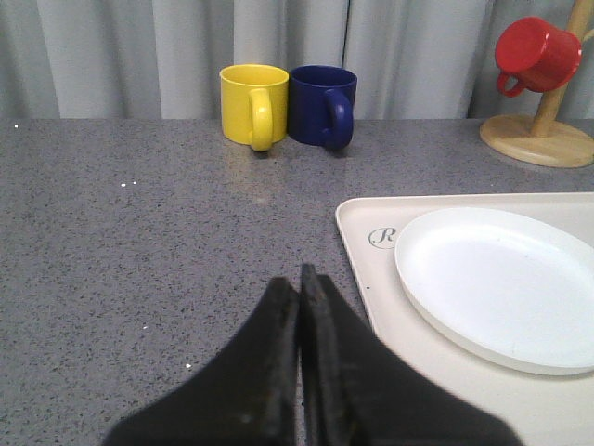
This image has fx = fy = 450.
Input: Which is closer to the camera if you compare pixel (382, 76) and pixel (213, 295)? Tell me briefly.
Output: Pixel (213, 295) is closer.
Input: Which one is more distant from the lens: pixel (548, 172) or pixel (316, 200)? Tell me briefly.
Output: Pixel (548, 172) is further away.
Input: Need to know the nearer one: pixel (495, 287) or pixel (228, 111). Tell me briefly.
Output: Looks like pixel (495, 287).
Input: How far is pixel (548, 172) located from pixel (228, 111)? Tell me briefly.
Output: It comes to 40.6 cm.
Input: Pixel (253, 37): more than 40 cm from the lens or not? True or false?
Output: true
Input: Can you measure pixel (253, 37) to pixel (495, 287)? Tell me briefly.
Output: My estimate is 42.8 cm.
